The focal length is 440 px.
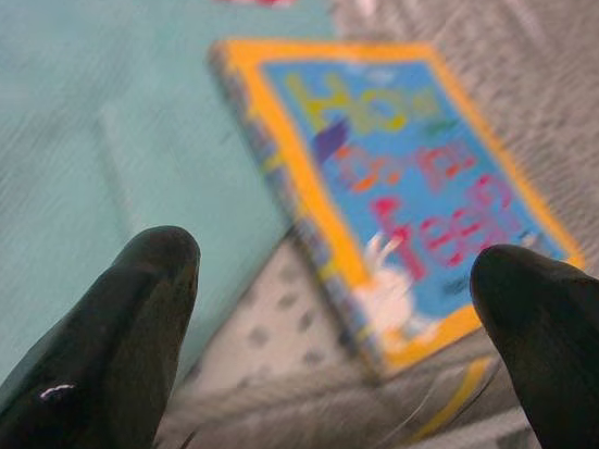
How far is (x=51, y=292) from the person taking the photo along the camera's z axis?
15.2 cm

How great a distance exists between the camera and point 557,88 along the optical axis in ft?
1.19

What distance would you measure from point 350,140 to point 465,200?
0.07 m

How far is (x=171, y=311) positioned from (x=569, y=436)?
7.1cm

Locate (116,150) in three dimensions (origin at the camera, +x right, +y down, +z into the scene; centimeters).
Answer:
(-7.8, -3.2, 19.0)

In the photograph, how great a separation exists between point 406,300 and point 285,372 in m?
0.06

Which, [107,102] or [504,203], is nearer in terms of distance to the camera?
[107,102]

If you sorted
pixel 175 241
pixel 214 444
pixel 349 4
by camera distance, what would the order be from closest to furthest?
pixel 175 241 < pixel 214 444 < pixel 349 4

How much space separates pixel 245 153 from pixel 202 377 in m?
0.10

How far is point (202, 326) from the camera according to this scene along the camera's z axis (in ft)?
0.54

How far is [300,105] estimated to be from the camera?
0.24 meters

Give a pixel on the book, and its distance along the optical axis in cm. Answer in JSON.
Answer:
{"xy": [394, 206], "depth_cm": 22.6}

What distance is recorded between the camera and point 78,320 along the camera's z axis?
0.213 ft

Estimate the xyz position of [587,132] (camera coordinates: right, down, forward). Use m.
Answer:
(0.230, -0.074, 0.344)

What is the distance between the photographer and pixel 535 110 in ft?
1.11

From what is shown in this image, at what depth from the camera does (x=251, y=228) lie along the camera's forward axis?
0.19m

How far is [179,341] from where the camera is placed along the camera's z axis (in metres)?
0.09

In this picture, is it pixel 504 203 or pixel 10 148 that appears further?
pixel 504 203
